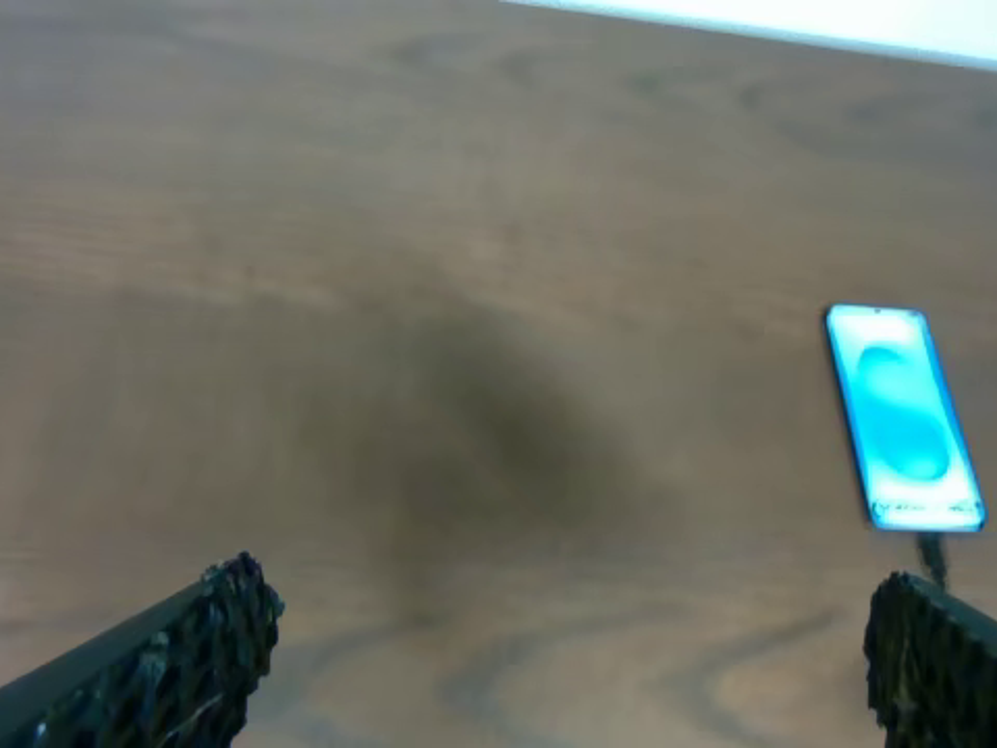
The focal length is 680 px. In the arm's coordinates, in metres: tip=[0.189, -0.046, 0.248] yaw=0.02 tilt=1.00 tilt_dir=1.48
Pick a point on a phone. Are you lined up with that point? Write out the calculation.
Phone: at (908, 445)
Spot straight below the gripper: (472, 726)
Error right in the picture ≈ 0.261 m
Error up in the picture ≈ 0.161 m
Picture right, in the arm's axes = (cos(yaw), sin(yaw)) = (cos(0.02), sin(0.02)) = (1.000, 0.020)
Picture up, in the arm's axes = (-sin(yaw), cos(yaw)) = (-0.020, 1.000)
Move = error right × picture right + error up × picture up = 0.261 × (1.000, 0.020) + 0.161 × (-0.020, 1.000) = (0.258, 0.166) m
New position = tip + move = (0.189, -0.046) + (0.258, 0.166) = (0.447, 0.120) m
Length of the move = √(0.258² + 0.166²) = 0.307 m
Lined up (within 0.02 m)? 0.307 ≥ 0.02, so no
